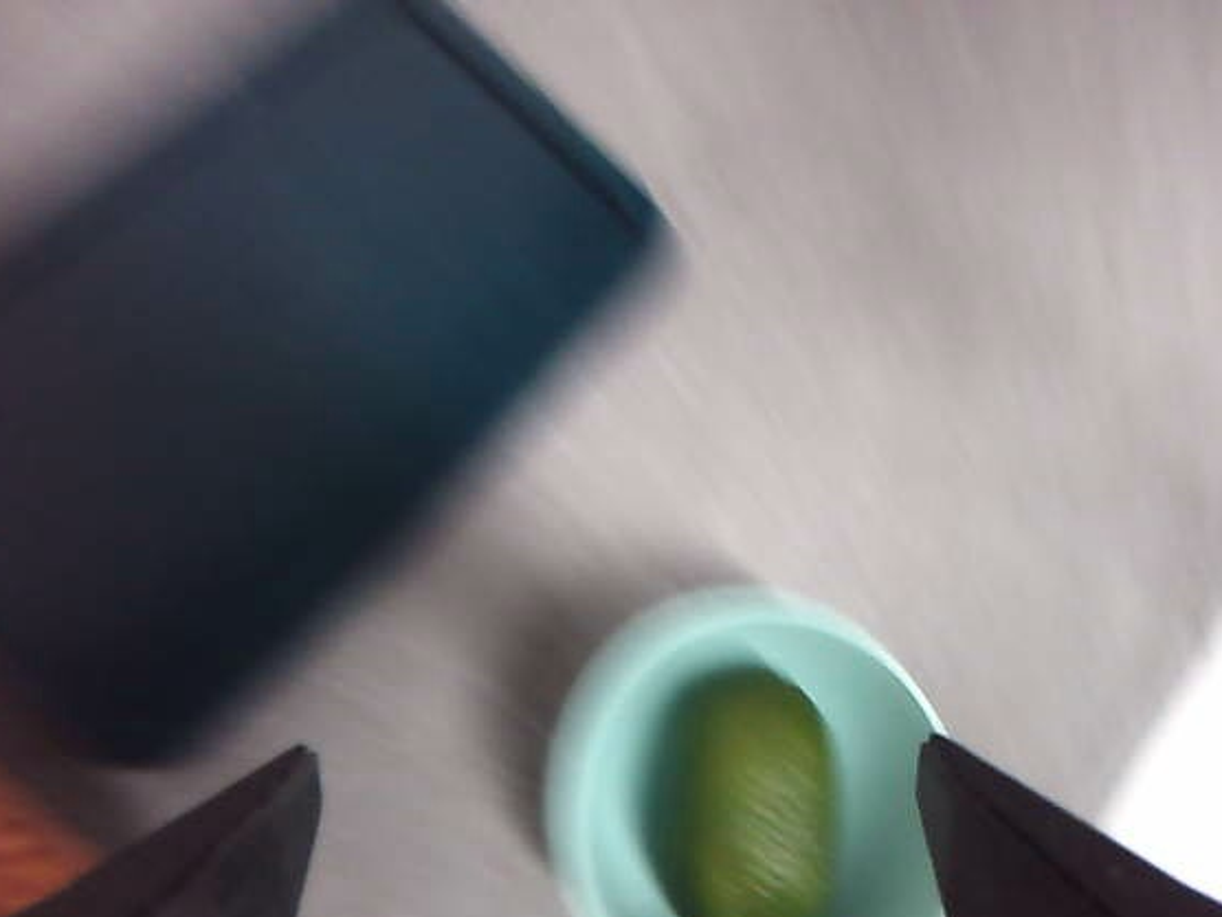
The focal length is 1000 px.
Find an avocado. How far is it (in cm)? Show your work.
Location: (748, 816)
Edges: (678, 811), (835, 831)
Span in pixels = sqrt((835 - 678)^2 + (831 - 811)^2) = 158 px
Physical span ≈ 4.7 cm
Depth = focal length * physical span / span in pixels = 1000 * 4.7 / 158 = 29.7 cm
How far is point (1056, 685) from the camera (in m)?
0.377
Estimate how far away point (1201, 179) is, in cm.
45.3
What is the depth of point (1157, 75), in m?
0.461
